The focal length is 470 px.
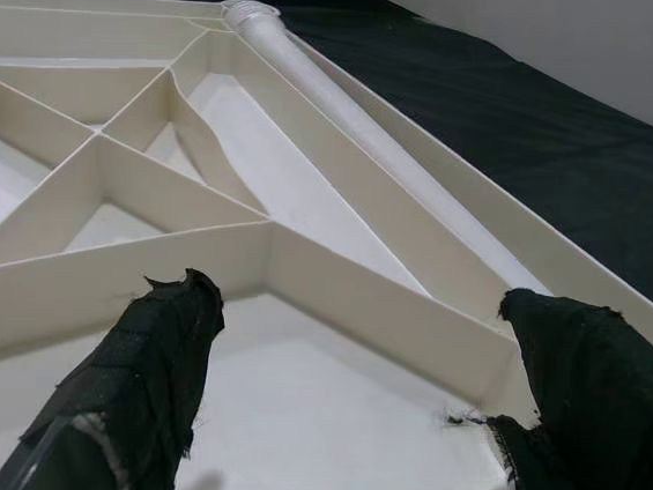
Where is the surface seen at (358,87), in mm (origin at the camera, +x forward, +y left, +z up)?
(308, -21, 103)

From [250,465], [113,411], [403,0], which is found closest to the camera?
[113,411]

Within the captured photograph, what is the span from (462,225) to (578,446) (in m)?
0.149

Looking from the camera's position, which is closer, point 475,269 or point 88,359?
point 88,359

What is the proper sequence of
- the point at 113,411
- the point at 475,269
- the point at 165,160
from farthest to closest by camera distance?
the point at 165,160 > the point at 475,269 > the point at 113,411

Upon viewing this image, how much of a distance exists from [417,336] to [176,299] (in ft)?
0.381

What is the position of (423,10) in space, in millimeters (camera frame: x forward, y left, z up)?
(760, -158, 380)

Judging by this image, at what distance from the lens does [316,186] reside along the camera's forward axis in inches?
10.68

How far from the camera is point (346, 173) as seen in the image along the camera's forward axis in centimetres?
26.4

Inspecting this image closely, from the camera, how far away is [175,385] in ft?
0.256

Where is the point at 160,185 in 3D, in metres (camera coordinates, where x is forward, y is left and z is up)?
(0.209, 0.073, 0.026)

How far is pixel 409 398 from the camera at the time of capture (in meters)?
0.173

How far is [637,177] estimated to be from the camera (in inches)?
15.64

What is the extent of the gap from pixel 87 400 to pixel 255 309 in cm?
13.5

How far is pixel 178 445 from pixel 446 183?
0.207m

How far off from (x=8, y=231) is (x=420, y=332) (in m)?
0.152

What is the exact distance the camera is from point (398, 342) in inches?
7.31

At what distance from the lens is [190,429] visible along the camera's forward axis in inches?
3.34

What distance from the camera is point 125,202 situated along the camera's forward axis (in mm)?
222

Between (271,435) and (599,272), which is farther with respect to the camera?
(599,272)

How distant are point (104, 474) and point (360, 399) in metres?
0.119

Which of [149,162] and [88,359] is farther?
[149,162]

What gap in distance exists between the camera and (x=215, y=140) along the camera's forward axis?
0.249 metres
